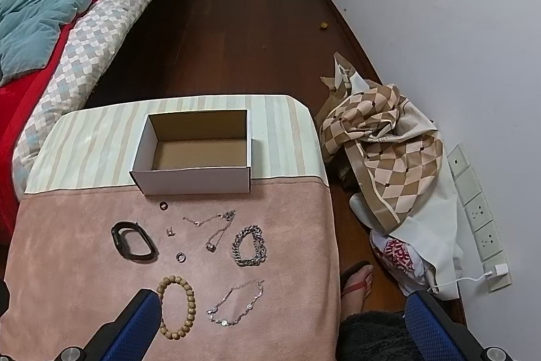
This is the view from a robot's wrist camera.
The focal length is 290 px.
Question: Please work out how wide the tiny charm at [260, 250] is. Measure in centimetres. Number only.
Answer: 5.0

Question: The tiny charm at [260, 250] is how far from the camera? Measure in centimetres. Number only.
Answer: 42.4

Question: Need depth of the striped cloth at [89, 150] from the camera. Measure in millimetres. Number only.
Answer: 484

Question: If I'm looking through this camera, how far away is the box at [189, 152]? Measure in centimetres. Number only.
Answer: 49.6

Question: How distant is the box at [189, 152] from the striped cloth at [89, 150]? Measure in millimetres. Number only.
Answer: 222

